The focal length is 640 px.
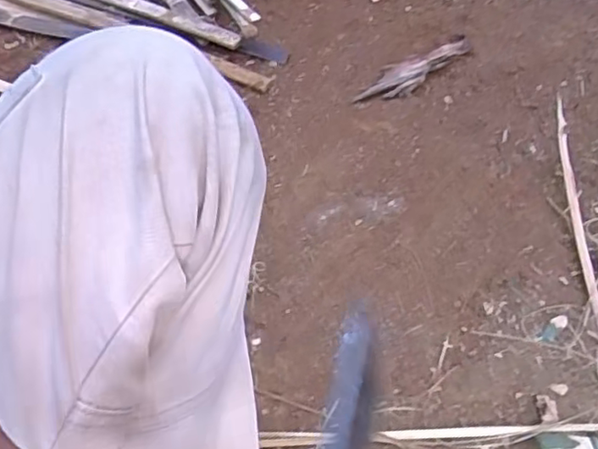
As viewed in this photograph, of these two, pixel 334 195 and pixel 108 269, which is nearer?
pixel 108 269

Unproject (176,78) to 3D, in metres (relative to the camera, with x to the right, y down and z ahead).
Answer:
(-0.056, -0.067, 0.290)

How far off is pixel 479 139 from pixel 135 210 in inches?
23.19

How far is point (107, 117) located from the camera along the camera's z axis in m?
0.28

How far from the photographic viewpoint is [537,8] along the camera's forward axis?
2.997ft

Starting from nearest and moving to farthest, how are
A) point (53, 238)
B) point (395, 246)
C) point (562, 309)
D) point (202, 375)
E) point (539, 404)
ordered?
point (53, 238) < point (202, 375) < point (539, 404) < point (562, 309) < point (395, 246)

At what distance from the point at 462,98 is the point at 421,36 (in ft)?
0.47

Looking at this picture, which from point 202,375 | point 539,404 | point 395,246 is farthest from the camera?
point 395,246

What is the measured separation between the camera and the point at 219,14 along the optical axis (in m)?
0.98

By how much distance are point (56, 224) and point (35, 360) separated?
2.28 inches

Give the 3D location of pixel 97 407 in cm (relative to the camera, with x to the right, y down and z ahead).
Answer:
(-8.9, 8.1, 28.2)

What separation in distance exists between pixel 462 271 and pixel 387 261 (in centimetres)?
7.9

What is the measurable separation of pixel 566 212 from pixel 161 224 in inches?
21.85

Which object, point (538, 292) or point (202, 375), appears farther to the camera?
point (538, 292)

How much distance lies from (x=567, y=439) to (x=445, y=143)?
374 millimetres

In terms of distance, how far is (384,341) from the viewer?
0.63m

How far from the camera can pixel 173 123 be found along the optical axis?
289mm

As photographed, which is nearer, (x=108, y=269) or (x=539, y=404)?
(x=108, y=269)

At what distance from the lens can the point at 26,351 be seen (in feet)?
0.88

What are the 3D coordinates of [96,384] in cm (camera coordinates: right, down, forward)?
(-8.8, 7.0, 27.8)

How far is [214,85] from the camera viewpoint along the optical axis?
12.10 inches

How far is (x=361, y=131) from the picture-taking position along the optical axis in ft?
2.67

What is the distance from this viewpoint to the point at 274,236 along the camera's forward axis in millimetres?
728
